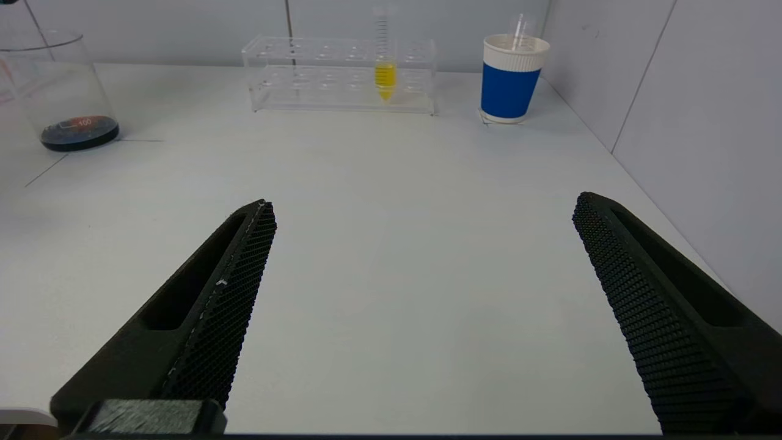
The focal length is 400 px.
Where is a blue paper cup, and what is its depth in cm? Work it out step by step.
Position in the image: (511, 66)
Endpoints: (512, 123), (516, 50)
Size in the image = √((516 − 512)² + (123 − 50)²) = 73 px
True size ≈ 8.9 cm
Depth = focal length × true size ÷ size in the image = 400 × 8.9 ÷ 73 = 48.8 cm
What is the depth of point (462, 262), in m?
0.303
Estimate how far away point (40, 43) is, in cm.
40.7
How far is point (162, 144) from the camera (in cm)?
43.7
